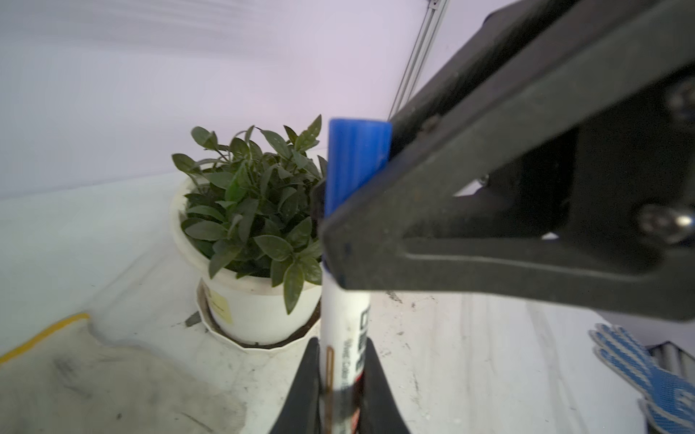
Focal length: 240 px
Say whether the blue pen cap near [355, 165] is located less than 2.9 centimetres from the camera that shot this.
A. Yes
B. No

B

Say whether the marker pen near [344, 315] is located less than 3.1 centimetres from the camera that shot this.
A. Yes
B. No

B

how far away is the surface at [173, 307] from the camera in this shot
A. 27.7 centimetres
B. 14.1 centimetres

A

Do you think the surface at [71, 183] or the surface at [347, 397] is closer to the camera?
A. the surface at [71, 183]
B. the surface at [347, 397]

B

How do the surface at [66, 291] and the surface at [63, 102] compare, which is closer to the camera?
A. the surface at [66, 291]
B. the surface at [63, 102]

A

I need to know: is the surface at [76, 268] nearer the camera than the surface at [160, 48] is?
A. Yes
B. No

A

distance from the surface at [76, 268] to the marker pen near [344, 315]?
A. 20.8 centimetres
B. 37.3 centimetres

B

